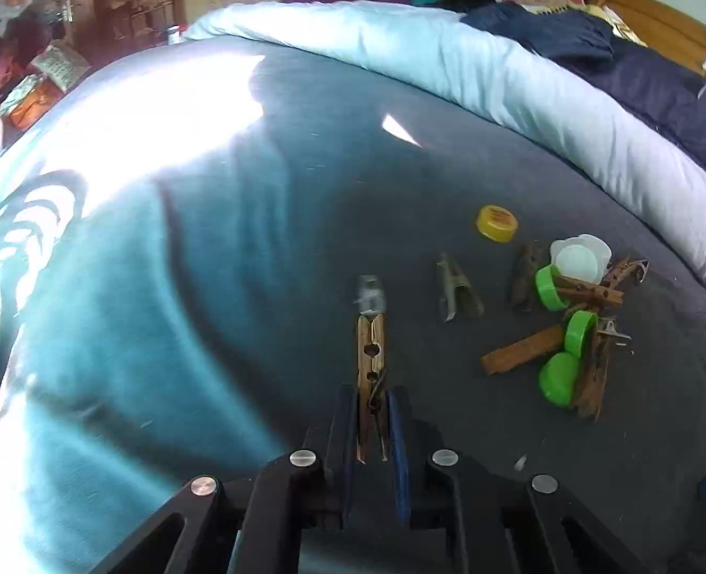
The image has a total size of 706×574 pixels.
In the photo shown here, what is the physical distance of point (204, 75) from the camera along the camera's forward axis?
0.42 m

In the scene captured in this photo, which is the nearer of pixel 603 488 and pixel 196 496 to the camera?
pixel 196 496

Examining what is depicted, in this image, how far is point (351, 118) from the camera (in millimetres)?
318

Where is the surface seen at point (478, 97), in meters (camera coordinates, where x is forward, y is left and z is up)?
(0.358, -0.163, 0.257)

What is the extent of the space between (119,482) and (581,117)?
509 millimetres

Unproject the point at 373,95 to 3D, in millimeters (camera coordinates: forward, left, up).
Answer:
(365, -23, 246)

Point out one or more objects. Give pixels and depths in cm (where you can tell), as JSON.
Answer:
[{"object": "small metal clip", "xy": [370, 294]}, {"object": "translucent white lid", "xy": [579, 259], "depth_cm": 17.6}, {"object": "yellow cap", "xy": [497, 222]}, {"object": "dull metal clamp", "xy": [455, 289]}, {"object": "dark bed cover", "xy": [264, 185]}]

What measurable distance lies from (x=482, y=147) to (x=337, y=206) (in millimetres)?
191

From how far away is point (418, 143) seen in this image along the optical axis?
0.29 m

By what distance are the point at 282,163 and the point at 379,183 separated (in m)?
0.08

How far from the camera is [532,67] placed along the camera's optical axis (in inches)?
11.16

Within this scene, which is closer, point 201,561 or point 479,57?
point 201,561

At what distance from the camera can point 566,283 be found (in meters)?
0.17

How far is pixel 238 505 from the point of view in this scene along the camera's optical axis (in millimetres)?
59

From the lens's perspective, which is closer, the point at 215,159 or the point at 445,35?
the point at 215,159

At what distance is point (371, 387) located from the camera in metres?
0.11

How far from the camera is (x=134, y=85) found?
43.3 centimetres

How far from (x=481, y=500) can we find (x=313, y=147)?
0.29 meters
